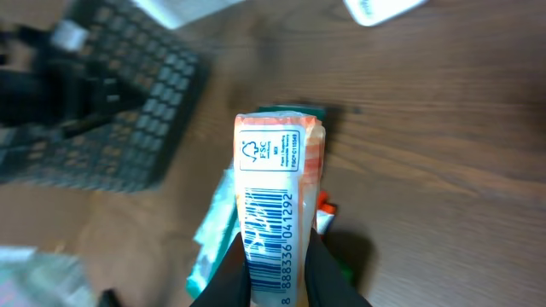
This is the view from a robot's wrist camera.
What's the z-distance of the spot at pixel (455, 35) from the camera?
Roughly 29.6 cm from the viewpoint.
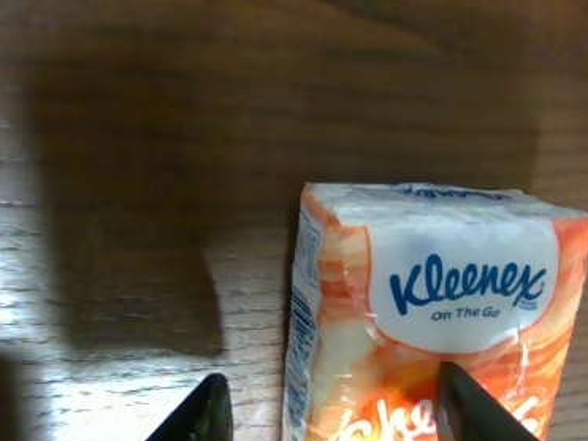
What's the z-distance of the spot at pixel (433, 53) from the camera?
Roughly 10.2 cm from the viewpoint.
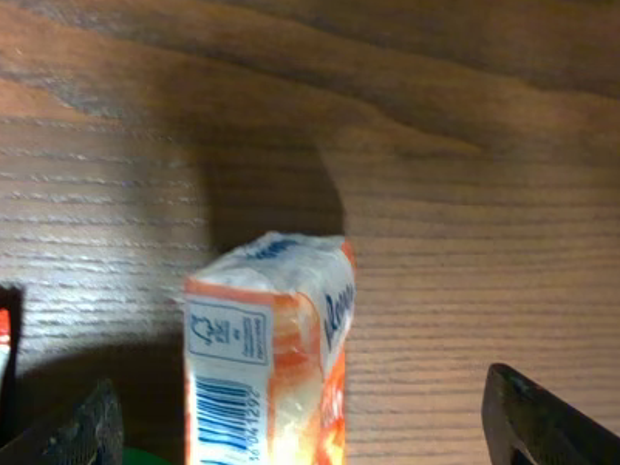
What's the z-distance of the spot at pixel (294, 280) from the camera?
Roughly 9.4 cm from the viewpoint.
